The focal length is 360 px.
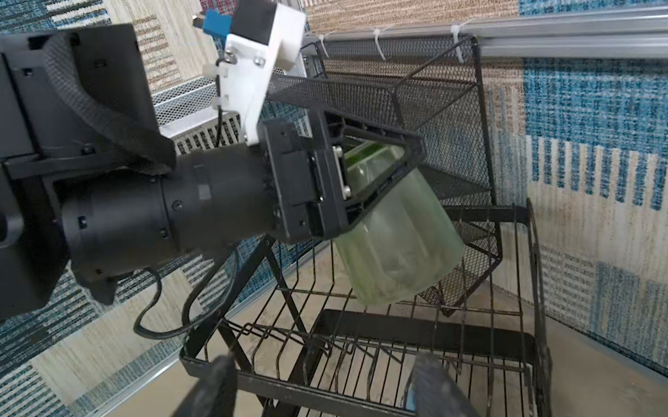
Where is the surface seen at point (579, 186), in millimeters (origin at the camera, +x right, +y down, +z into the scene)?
(290, -27, 439)

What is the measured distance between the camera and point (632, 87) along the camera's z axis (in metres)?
0.346

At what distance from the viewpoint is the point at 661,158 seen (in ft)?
1.184

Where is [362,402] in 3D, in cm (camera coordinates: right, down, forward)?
(1.8, 11.4, 24.5)

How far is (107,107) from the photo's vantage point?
166 millimetres

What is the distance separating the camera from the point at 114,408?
614 mm

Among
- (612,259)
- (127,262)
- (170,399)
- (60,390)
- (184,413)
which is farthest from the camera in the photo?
(60,390)

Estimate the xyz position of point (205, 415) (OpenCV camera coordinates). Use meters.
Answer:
(-0.025, 0.038, 0.075)

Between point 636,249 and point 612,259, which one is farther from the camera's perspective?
point 612,259

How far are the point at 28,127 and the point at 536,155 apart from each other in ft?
1.626

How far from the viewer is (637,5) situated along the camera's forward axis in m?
0.307

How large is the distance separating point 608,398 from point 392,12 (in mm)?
521

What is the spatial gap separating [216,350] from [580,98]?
0.449 m

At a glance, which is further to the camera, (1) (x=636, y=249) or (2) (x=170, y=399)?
(2) (x=170, y=399)

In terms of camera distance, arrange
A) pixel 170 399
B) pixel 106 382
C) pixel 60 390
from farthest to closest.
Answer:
1. pixel 106 382
2. pixel 60 390
3. pixel 170 399

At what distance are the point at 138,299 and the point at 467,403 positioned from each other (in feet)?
2.353

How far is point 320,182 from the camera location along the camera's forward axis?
0.656ft

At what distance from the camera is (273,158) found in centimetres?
19.4

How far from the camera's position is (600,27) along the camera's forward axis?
281 mm

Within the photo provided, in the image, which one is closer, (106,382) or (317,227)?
(317,227)

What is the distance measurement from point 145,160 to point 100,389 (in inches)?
26.50

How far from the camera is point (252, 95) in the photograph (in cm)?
22.8

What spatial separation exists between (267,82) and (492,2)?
0.314 metres
